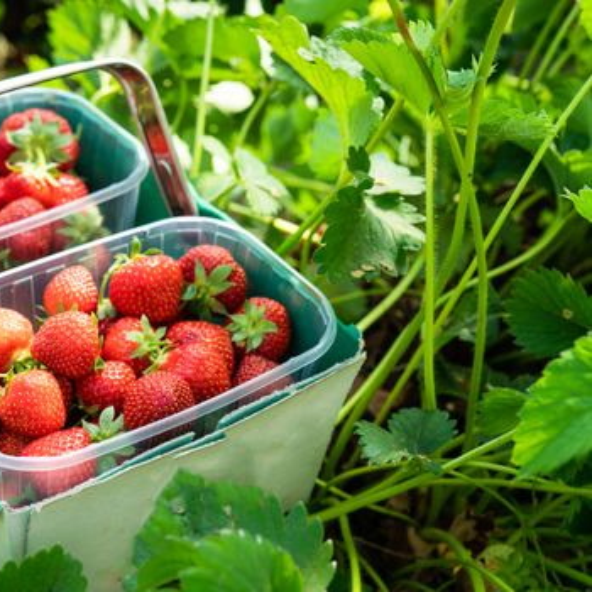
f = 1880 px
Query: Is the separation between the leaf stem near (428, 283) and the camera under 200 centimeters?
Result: yes
